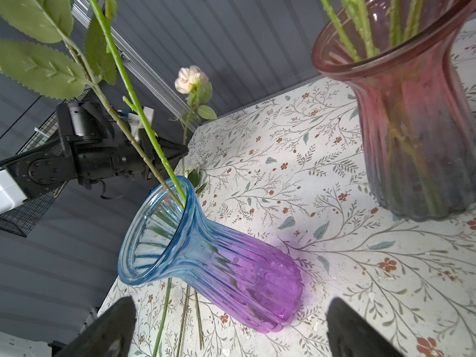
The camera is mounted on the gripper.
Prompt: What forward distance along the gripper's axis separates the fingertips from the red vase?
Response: 11.3 centimetres

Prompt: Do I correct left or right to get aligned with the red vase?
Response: right

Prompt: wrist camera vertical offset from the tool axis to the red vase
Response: up 2.5 centimetres

